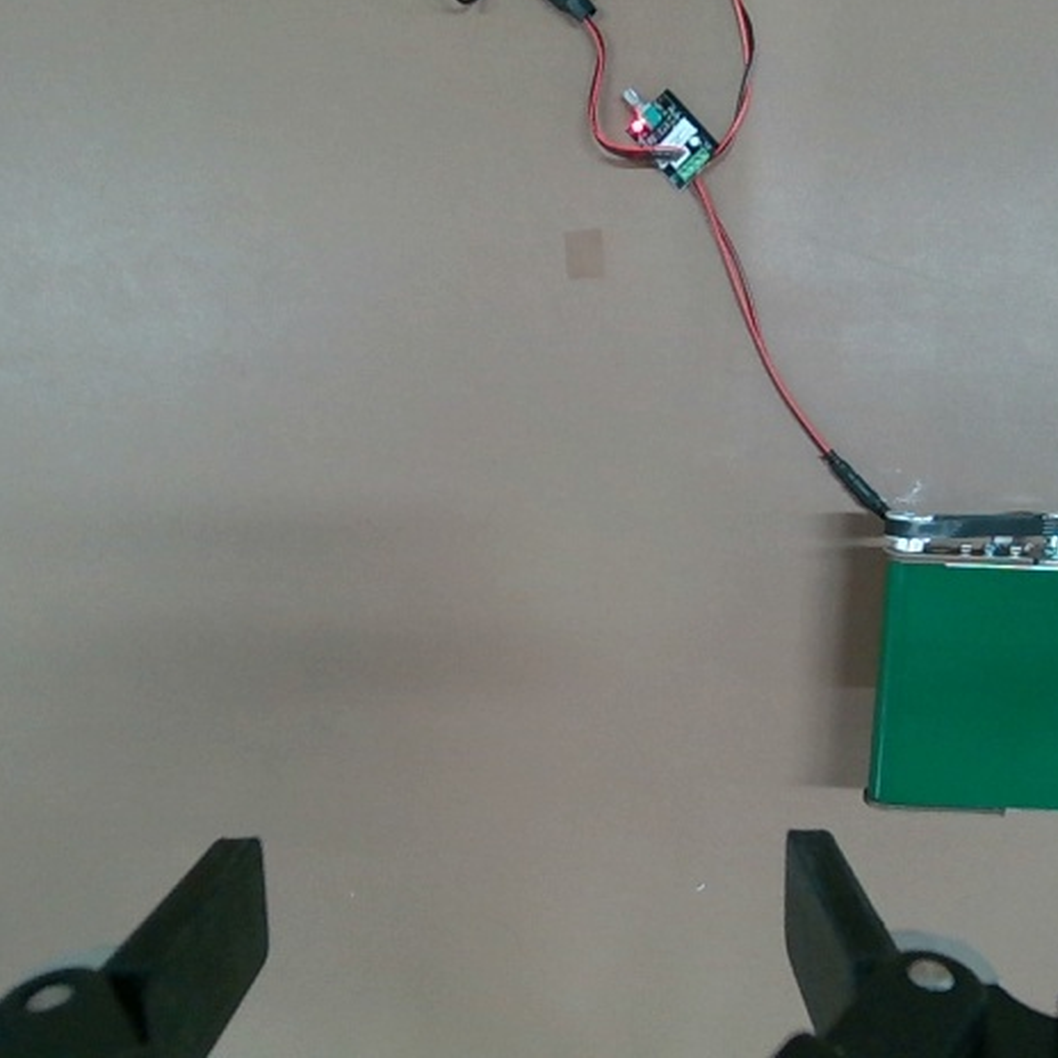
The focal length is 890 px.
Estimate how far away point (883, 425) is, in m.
0.564
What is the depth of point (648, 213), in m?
0.552
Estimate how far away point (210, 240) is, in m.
0.567
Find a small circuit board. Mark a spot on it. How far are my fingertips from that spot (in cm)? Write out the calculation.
Where the fingertips would meet: pixel (530, 855), depth ≈ 16.4 cm
Small circuit board: pixel (662, 121), depth ≈ 53.8 cm
Forward = object depth - fingertip depth = 53.8 - 16.4 = 37.4 cm
Right of the fingertips ≈ 5.7 cm
Down from the fingertips ≈ -30.6 cm
Straight-line distance = √(forward² + right² + down²) = √(37.4² + 5.7² + (-30.6)²) = 48.7 cm
